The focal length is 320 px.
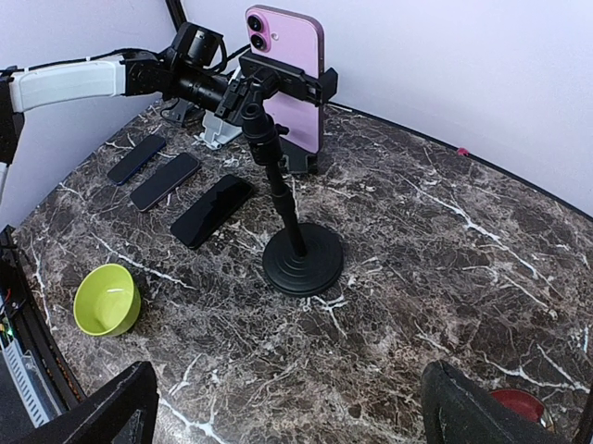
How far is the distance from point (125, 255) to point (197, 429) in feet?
1.020

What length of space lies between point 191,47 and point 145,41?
0.444 m

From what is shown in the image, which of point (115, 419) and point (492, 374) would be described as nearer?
point (115, 419)

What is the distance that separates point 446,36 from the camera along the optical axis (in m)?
0.407

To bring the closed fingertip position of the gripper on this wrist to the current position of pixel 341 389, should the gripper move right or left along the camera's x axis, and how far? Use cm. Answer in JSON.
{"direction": "right", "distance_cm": 6.2}

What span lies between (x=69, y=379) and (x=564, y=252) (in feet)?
2.621

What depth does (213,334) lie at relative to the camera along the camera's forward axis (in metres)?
0.395

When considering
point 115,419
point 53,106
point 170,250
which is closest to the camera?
point 115,419

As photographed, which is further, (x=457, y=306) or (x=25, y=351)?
(x=25, y=351)

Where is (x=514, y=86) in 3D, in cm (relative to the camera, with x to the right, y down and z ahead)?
(36.2, -21.8, 38.5)

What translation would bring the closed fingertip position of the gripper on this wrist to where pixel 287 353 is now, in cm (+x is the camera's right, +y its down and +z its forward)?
(-0.1, 10.9, 27.4)

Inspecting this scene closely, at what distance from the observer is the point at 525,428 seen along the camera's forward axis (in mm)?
47

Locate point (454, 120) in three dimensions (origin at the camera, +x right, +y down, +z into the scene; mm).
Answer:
(309, -189, 513)

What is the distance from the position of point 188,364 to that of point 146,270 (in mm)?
174

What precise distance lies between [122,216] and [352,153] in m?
0.444

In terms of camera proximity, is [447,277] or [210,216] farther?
[210,216]

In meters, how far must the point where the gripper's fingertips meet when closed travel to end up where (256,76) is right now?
0.224

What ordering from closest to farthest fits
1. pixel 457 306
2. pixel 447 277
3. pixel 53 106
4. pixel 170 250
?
1. pixel 457 306
2. pixel 447 277
3. pixel 170 250
4. pixel 53 106

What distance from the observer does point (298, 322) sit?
1.277ft

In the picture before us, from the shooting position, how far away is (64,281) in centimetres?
47.9

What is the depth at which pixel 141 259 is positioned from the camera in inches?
19.04

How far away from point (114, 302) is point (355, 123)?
54.1 cm

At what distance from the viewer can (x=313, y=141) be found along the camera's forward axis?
0.298m

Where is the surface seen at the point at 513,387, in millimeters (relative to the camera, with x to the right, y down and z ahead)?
(278, 203, 286)

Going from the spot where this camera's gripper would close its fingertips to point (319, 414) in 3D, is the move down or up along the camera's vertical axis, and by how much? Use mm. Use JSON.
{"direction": "down", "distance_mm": 168}

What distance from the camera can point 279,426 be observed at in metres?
0.314

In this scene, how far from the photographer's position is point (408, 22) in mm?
433
